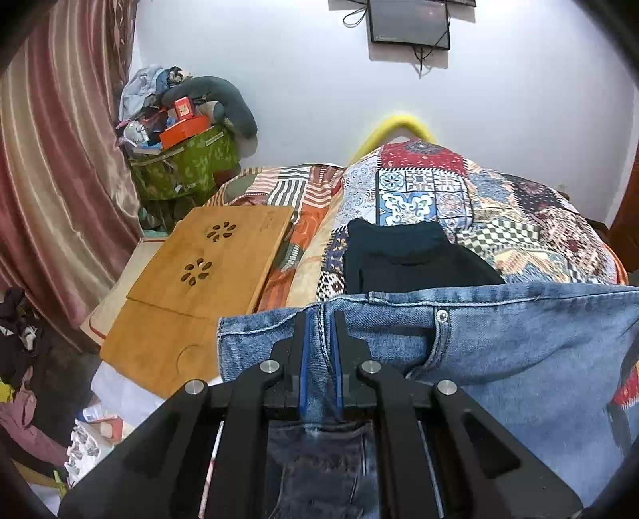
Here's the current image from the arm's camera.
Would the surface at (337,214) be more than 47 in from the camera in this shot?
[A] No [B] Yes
A
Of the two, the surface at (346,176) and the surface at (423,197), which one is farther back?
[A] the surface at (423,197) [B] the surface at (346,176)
B
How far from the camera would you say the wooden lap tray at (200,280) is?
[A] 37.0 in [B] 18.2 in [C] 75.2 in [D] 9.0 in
B
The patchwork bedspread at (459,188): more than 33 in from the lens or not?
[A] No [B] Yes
A
